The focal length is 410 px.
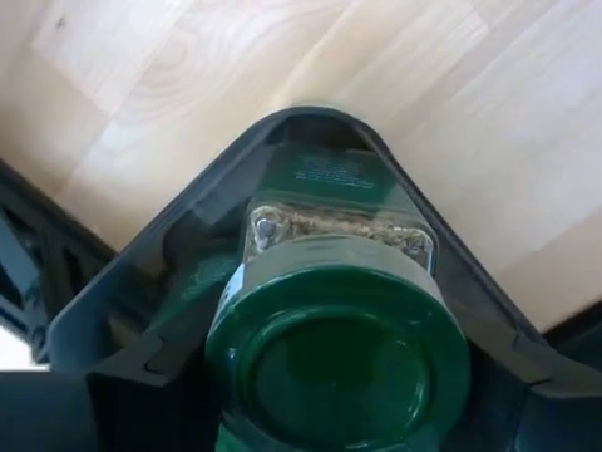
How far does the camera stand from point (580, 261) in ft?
0.70

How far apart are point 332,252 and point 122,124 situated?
0.517ft

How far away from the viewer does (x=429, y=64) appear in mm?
176

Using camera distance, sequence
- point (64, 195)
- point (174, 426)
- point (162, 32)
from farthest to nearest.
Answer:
point (64, 195)
point (162, 32)
point (174, 426)

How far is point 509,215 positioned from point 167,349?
18.7cm

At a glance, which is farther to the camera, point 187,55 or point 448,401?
point 187,55

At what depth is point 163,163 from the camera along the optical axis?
0.646ft

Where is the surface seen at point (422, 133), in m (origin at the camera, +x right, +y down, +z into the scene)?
(0.054, -0.042, 0.188)

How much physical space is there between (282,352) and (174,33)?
6.10 inches

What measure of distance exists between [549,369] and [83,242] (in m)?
0.21

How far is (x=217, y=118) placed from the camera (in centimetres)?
18.7

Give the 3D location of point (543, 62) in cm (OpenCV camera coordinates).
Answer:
(10.0, -6.8, 17.5)

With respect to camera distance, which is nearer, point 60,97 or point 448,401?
point 448,401

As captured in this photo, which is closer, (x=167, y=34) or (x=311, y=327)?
(x=311, y=327)

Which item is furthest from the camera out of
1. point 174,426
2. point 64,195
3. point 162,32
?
point 64,195

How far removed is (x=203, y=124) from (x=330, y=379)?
0.483ft

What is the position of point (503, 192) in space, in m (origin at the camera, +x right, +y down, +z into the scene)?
(0.096, -0.016, 0.200)

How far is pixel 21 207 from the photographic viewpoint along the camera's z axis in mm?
191

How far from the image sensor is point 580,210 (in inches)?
7.99

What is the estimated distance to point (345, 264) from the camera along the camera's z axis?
6.8 centimetres

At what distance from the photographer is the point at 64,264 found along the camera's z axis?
0.627ft

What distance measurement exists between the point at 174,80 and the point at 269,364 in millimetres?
151

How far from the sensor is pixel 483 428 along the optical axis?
0.237 ft
